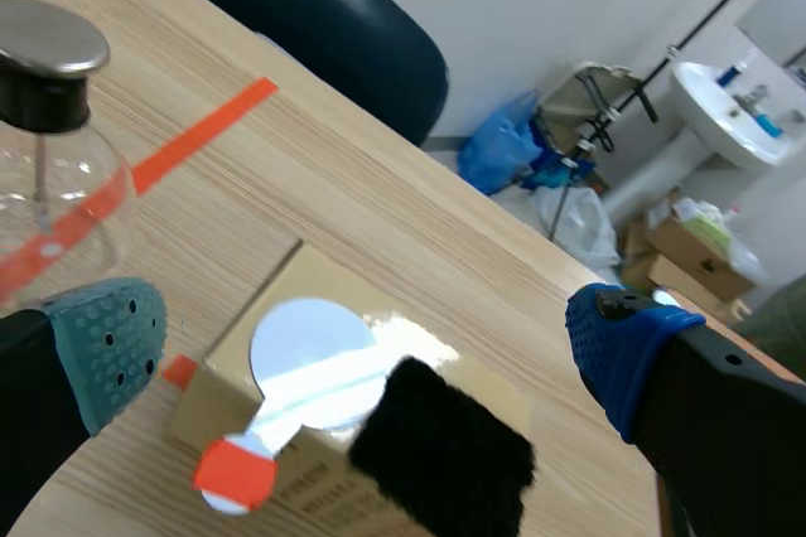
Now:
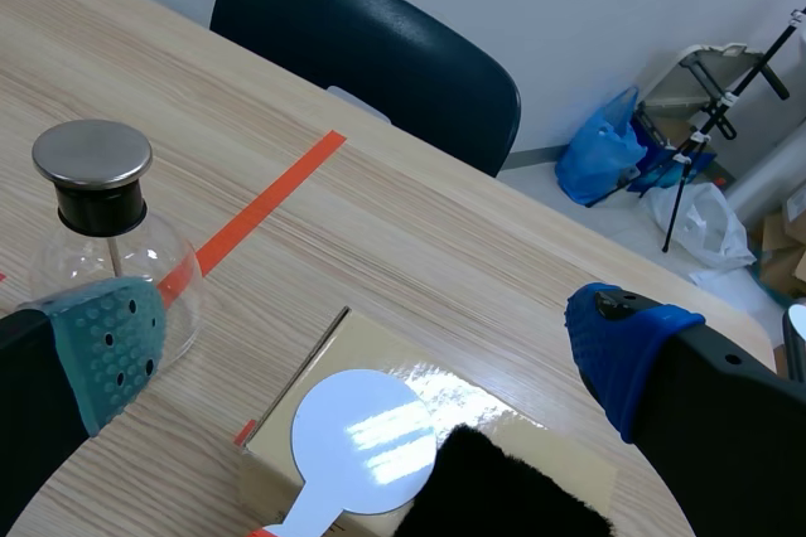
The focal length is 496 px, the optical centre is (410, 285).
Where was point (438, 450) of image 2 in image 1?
[388, 377]
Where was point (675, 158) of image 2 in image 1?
[564, 161]
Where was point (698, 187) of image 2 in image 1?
[579, 190]
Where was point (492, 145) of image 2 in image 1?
[419, 116]
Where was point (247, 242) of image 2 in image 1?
[174, 177]
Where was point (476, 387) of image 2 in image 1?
[418, 326]
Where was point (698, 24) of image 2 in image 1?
[593, 42]
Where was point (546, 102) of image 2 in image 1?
[456, 92]
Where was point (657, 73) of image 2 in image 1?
[555, 81]
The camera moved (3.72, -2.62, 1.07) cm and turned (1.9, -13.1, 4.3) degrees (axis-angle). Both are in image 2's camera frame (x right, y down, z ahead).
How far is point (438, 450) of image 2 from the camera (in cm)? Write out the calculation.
Same point in image 1: (388, 377)
Lens distortion: small
Without the rotation = (388, 377) rotated by (-1.9, 13.1, -4.3) degrees = (510, 393)
Disparity in x = 510 - 438 = 72 px
Pixels from centre = 510 - 410 = 100 px
Depth = (focal length × move right - pixels from centre × move ahead) / disparity = (496 × 3.72 - 100 × 1.07) / 72 = (1845.12 - 107) / 72 = 1738.12 / 72 = 24.1 cm
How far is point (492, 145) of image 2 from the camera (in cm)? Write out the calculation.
Same point in image 1: (419, 116)
Lens distortion: small
Without the rotation = (419, 116) rotated by (-1.9, 13.1, -4.3) degrees = (522, 125)
Disparity in x = 522 - 492 = 30 px
Pixels from centre = 522 - 410 = 112 px
Depth = (focal length × move right - pixels from centre × move ahead) / disparity = (496 × 3.72 - 112 × 1.07) / 30 = (1845.12 - 119.84) / 30 = 1725.28 / 30 = 57.5 cm
